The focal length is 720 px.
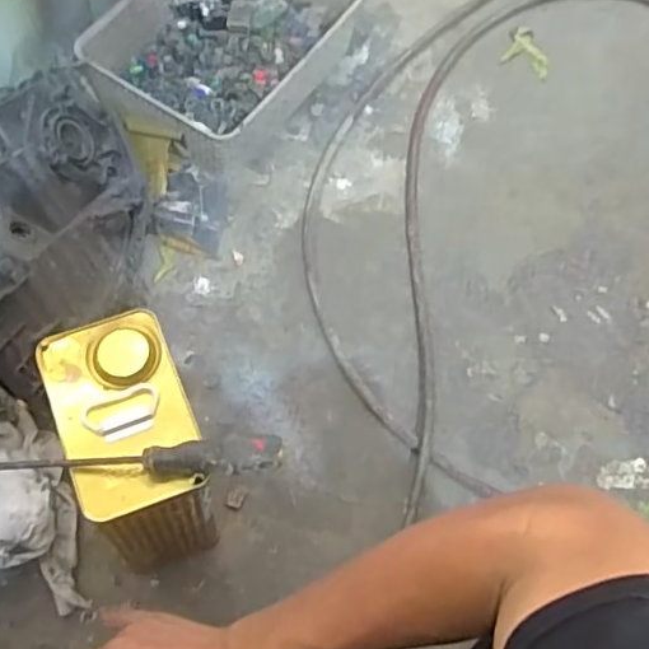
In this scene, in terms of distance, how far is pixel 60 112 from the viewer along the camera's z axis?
87.7cm

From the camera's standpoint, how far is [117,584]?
0.728 metres

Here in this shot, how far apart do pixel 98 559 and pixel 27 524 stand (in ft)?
0.296

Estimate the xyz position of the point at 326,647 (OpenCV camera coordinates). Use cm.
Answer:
(0.0, 19.5, 41.8)

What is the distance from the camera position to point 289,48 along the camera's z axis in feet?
3.584

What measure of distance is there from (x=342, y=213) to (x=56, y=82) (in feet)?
1.325

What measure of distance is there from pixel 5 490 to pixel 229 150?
0.553 metres

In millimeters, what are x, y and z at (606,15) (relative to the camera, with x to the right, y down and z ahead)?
(451, -493, 1230)

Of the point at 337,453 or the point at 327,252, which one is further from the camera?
the point at 327,252

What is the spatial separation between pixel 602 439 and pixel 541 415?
75mm

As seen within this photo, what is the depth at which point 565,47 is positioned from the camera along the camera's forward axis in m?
1.189

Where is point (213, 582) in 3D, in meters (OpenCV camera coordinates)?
(-0.120, 0.277, 0.739)

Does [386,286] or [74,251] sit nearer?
[74,251]

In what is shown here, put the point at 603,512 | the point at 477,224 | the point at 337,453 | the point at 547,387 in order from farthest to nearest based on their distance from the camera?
the point at 477,224 > the point at 547,387 > the point at 337,453 > the point at 603,512

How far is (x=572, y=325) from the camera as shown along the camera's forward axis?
947mm

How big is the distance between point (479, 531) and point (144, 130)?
77.0cm

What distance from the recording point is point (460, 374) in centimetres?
89.3

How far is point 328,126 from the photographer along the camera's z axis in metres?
1.078

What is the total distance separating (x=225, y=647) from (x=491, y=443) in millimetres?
482

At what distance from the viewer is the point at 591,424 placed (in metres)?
0.877

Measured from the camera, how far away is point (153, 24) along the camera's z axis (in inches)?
42.67

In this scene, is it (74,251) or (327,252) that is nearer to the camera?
(74,251)

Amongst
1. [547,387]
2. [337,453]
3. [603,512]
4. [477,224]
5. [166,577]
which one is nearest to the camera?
[603,512]
